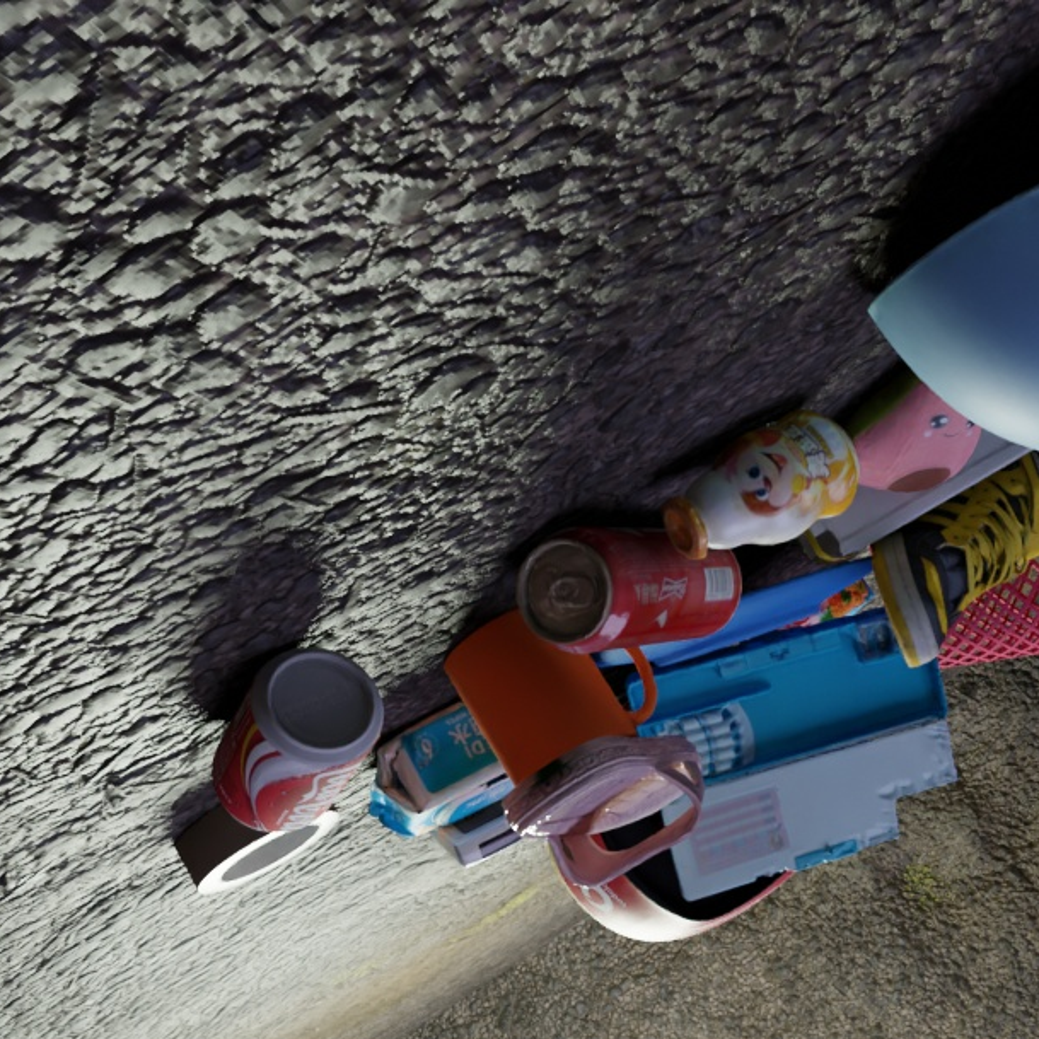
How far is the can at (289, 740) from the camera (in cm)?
77.4
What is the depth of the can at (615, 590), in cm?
87.5
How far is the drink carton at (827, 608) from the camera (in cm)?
132.4
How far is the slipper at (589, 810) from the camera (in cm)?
92.5
